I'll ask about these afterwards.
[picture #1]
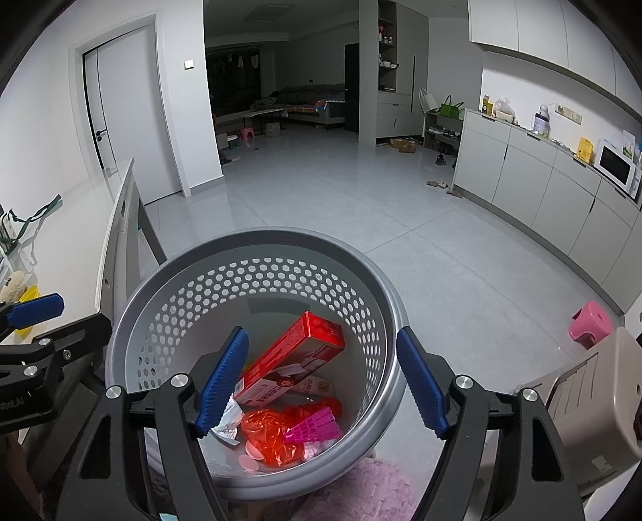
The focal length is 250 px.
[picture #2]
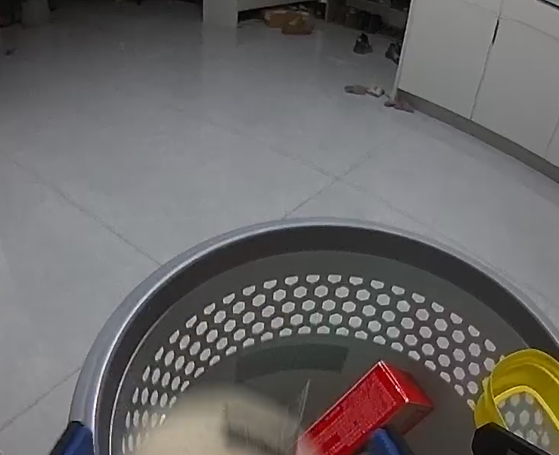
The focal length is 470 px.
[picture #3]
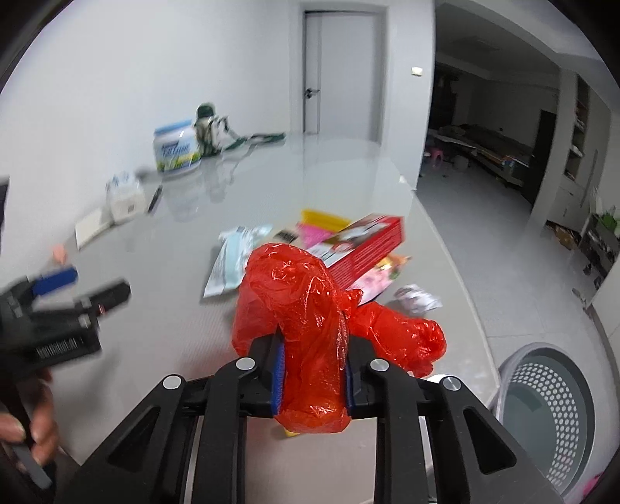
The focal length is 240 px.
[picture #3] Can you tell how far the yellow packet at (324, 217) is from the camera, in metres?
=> Depth: 0.30 m.
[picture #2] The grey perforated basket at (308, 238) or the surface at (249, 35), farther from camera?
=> The surface at (249, 35) is the farther one.
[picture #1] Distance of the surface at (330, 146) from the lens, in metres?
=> Roughly 3.06 m from the viewpoint.
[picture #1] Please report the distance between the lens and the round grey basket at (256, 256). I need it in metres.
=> Roughly 0.29 m.
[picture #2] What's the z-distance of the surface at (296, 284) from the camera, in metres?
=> About 0.30 m.
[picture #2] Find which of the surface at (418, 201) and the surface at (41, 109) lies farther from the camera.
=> Farther: the surface at (41, 109)
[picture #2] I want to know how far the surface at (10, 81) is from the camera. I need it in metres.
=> 2.37 m.
